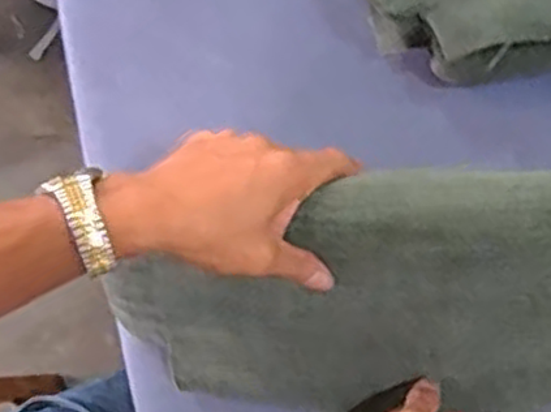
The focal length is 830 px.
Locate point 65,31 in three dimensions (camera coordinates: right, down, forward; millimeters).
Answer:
(-197, -164, 796)

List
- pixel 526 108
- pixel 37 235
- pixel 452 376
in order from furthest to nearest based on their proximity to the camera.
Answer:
pixel 526 108 > pixel 452 376 > pixel 37 235

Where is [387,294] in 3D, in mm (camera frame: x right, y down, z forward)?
(74, 58, 542)

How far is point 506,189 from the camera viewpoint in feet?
1.60

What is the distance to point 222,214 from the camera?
46.1cm

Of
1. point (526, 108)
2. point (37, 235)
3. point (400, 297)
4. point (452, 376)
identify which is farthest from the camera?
point (526, 108)

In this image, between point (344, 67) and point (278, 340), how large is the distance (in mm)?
287

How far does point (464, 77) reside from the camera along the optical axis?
0.71m

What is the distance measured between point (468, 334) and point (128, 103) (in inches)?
14.85

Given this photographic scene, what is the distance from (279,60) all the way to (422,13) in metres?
0.18

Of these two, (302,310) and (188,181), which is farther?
(302,310)

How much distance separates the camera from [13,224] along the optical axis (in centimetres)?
42.8

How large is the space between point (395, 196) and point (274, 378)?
20.1 cm

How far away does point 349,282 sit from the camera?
530mm

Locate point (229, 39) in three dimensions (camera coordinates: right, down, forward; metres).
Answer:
(-0.043, -0.156, 0.786)

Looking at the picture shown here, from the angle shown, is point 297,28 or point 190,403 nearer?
point 190,403

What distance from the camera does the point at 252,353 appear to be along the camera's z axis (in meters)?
0.60

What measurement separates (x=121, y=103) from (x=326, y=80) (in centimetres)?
18.8

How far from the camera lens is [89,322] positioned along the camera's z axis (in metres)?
1.47

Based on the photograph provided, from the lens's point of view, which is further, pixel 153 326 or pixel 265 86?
pixel 265 86

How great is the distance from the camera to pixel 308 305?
1.839ft

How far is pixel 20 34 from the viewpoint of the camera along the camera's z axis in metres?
1.65

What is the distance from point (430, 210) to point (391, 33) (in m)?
0.28
